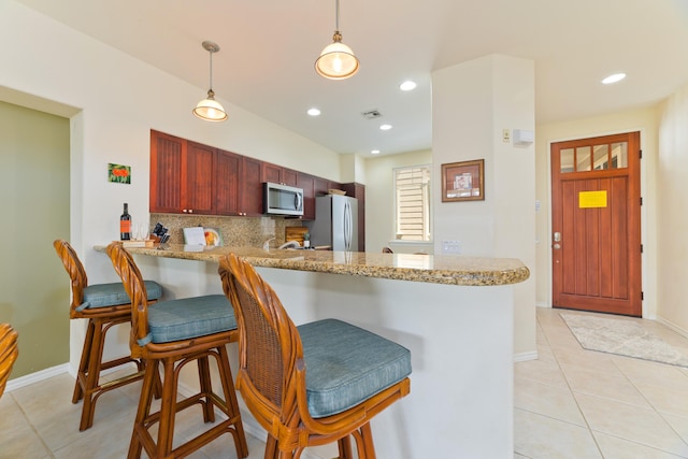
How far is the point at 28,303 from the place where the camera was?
2.25 meters

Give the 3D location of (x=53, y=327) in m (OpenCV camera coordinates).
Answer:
(-2.42, 0.81, 2.36)

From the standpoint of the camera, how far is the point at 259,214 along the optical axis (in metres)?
3.88

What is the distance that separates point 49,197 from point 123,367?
1543mm

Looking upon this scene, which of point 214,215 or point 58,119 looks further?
point 214,215

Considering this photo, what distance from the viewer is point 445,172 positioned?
9.21ft

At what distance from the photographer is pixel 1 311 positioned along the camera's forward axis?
2.13 meters

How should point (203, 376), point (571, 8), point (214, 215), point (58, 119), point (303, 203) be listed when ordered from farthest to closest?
point (303, 203) > point (214, 215) > point (58, 119) > point (571, 8) > point (203, 376)

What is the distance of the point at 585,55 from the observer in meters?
2.56

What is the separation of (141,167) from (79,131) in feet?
1.55

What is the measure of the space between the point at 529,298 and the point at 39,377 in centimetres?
421

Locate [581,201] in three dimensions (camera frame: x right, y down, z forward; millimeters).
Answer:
(3393, -400, 4062)

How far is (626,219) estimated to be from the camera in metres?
3.80

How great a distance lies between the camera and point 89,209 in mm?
2250

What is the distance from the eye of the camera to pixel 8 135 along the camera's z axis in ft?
7.07

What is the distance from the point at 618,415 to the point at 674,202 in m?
2.93

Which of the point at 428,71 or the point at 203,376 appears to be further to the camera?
the point at 428,71

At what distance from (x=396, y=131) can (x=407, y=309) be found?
12.7 ft

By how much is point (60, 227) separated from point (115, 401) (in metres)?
1.51

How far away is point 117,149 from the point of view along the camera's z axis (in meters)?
2.43

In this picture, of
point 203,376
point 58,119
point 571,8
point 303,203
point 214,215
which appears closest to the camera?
point 203,376

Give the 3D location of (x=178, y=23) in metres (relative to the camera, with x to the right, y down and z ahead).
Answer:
(-1.26, -1.57, 2.16)

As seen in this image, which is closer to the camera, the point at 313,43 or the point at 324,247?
the point at 313,43
